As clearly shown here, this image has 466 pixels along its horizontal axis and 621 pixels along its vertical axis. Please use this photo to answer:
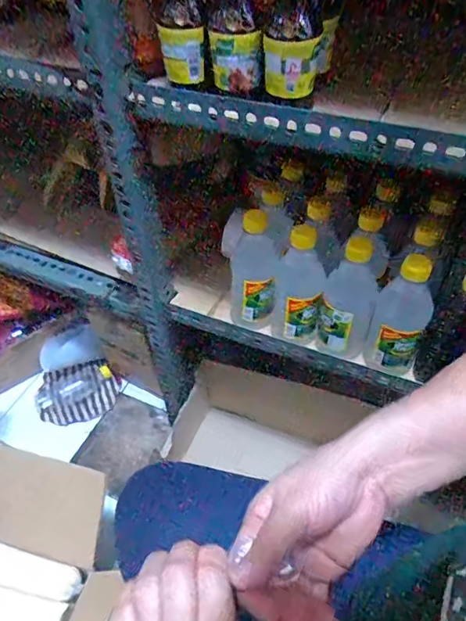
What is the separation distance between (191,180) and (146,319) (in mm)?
275

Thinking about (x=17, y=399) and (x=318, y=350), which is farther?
(x=17, y=399)

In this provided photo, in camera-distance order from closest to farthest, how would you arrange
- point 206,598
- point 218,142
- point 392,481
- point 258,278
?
point 206,598 → point 392,481 → point 218,142 → point 258,278

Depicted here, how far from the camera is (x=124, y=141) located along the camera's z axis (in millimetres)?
515

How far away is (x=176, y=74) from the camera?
434 millimetres

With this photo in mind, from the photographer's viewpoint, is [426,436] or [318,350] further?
[318,350]

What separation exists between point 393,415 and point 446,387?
0.045 meters

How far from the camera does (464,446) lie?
0.326m

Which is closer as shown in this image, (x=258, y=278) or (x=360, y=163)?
(x=360, y=163)

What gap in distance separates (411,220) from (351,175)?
7.5 cm

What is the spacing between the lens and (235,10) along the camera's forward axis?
0.382 m

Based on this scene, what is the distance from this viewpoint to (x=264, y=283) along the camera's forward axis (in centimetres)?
60.9

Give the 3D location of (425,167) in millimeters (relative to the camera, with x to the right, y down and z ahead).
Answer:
(159, -118, 393)

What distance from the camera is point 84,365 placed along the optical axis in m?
1.057

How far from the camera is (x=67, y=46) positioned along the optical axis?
17.72 inches

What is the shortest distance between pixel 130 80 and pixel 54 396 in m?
0.753

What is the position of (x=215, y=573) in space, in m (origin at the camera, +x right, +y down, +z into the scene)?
(-0.010, 0.152, 0.274)

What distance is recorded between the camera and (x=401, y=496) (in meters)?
0.317

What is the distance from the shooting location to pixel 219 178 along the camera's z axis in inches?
20.27

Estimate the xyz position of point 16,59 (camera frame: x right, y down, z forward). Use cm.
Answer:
(-22.1, -25.6, 48.5)

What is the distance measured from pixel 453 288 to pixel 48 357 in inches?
33.83

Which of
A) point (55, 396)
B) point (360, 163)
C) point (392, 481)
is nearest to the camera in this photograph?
point (392, 481)

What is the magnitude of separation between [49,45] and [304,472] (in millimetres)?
449
